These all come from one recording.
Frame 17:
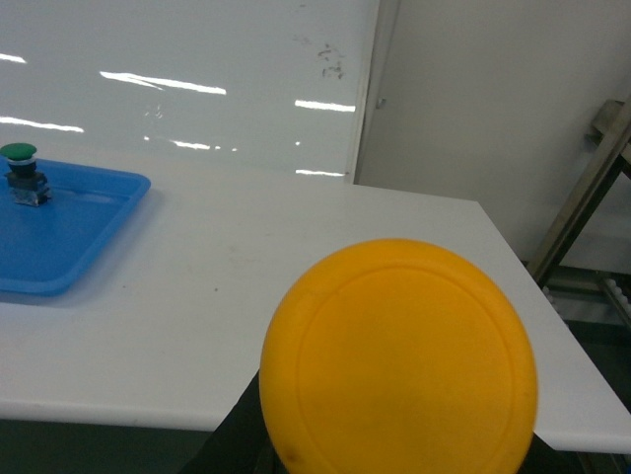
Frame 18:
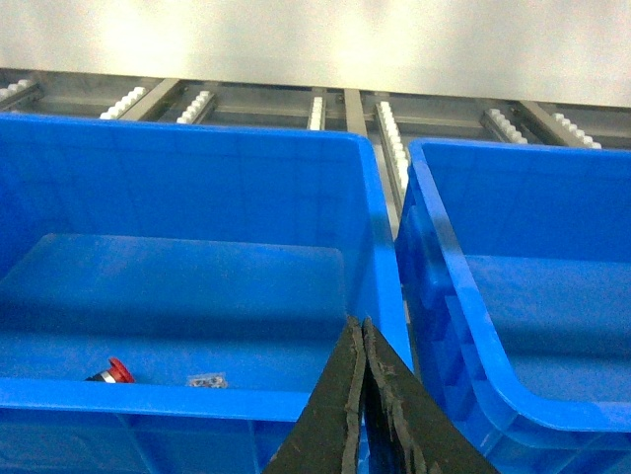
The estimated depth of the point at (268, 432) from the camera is 20 cm.
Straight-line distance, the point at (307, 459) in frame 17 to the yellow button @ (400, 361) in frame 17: 2 cm.
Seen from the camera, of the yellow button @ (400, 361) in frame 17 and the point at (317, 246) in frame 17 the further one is the point at (317, 246) in frame 17.
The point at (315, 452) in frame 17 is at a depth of 6 cm.
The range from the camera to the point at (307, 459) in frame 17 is 6 cm.
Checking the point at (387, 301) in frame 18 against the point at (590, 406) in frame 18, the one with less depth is the point at (590, 406) in frame 18.
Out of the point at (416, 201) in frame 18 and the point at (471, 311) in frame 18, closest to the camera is the point at (471, 311) in frame 18.
